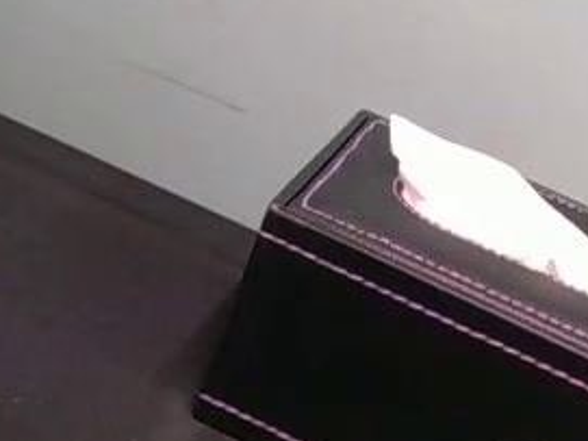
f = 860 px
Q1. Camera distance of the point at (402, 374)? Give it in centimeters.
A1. 29 cm.

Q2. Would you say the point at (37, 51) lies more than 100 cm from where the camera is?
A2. No.

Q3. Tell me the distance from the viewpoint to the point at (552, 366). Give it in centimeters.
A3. 27 cm.

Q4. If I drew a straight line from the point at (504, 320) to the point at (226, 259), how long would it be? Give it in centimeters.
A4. 19 cm.

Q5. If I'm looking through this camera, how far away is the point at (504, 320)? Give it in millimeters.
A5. 268 mm.

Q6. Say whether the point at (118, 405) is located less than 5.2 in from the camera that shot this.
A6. No.

